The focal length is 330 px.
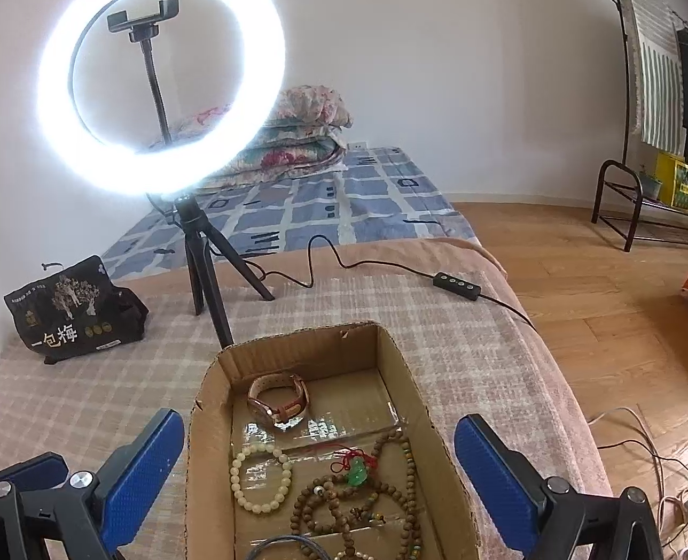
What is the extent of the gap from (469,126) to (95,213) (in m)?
1.619

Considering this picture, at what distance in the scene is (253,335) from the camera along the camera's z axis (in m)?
0.403

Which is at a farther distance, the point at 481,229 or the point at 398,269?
the point at 481,229

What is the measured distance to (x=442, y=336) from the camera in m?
0.367

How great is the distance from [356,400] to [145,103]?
4.527 ft

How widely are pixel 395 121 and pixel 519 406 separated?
146.5 centimetres

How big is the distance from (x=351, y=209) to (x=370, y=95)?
92.4cm

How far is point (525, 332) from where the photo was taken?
1.225 ft

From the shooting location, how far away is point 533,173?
1.530 metres

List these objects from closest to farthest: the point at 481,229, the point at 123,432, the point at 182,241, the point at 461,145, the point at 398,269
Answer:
1. the point at 123,432
2. the point at 398,269
3. the point at 182,241
4. the point at 481,229
5. the point at 461,145

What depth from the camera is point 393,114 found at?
4.666ft

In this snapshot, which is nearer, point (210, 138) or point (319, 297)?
point (210, 138)

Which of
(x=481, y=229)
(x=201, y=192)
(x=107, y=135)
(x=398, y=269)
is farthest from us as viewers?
(x=481, y=229)

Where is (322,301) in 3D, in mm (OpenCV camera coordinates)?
(-29, 29, 448)

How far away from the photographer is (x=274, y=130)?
3.293 ft

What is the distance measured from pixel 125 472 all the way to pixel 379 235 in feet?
1.993

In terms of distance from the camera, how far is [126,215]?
0.950 m

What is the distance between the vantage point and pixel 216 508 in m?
0.188

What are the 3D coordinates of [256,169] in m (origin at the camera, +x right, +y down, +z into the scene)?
(-0.297, -0.390, 1.078)

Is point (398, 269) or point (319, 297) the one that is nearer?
point (319, 297)

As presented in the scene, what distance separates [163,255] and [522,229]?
141.8 cm

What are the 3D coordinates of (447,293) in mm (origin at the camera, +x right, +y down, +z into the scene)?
(143, 16, 440)

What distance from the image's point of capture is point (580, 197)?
1563 millimetres
